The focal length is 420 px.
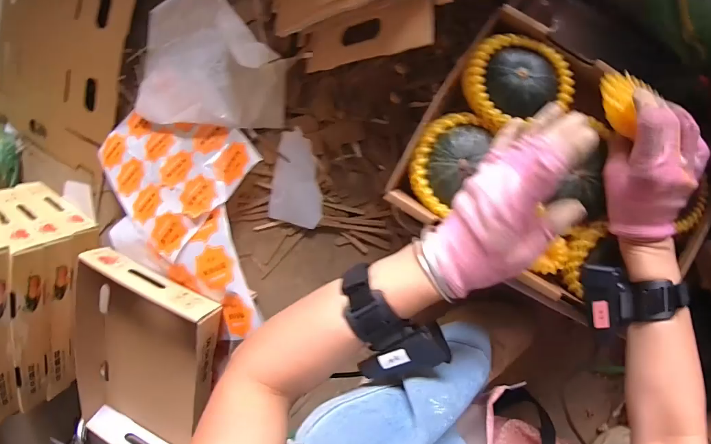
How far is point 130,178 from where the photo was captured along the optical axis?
0.571m

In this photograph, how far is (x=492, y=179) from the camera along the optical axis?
11.70 inches

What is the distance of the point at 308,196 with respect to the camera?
561 mm

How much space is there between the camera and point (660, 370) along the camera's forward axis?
0.262 m

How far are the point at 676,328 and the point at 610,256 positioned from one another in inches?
3.93

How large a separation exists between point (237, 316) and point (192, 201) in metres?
0.157

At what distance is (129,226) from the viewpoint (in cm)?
54.3

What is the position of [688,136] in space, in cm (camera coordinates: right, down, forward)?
(25.8, -7.0, 25.1)

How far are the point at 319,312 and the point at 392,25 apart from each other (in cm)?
27.6

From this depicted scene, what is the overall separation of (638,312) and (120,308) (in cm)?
65.0

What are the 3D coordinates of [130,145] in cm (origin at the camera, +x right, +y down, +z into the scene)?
(-35.3, -11.1, 57.5)

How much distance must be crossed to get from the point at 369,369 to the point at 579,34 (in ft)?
1.397

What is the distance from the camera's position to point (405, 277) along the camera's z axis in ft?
1.036

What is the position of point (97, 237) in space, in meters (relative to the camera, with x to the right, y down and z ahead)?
(-0.453, 0.027, 0.628)

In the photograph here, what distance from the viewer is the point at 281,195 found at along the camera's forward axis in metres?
0.569

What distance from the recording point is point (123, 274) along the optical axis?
1.583ft

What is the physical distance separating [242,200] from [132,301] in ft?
0.734

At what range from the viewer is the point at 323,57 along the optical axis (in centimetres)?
48.7
